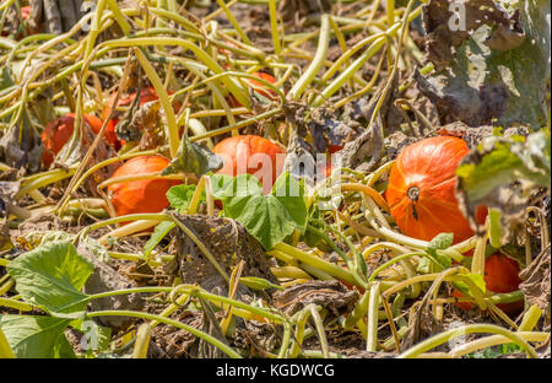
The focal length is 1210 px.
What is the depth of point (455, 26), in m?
2.535
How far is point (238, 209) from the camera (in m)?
2.147
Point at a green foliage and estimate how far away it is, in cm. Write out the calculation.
Location: (266, 208)
Endpoints: (217, 194), (306, 219)
Span in the image = sqrt((306 - 217)^2 + (219 - 194)^2) = 92 px
True span ≈ 16.2 cm
Depth = focal length * true span / span in the image = 1210 * 16.2 / 92 = 213.1 cm
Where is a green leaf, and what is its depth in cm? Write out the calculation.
Location: (52, 276)
Endpoints: (10, 263), (86, 295)
Span in the image = sqrt((86 - 10)^2 + (295 - 263)^2) = 82 px
True span ≈ 13.1 cm
Depth = focal length * true span / span in the image = 1210 * 13.1 / 82 = 193.3 cm
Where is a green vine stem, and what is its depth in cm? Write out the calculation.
Location: (171, 323)
Endpoints: (86, 313), (241, 356)
Span in the image = sqrt((241 - 86)^2 + (356 - 313)^2) = 161 px
True span ≈ 23.4 cm
Depth = focal length * true span / span in the image = 1210 * 23.4 / 161 = 175.9 cm
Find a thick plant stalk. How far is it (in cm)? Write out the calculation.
Location: (465, 332)
Endpoints: (398, 356), (524, 339)
Span in the image = sqrt((524 - 398)^2 + (356 - 339)^2) = 127 px
True span ≈ 18.4 cm
Depth = focal length * true span / span in the image = 1210 * 18.4 / 127 = 175.3 cm
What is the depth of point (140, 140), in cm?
271.6
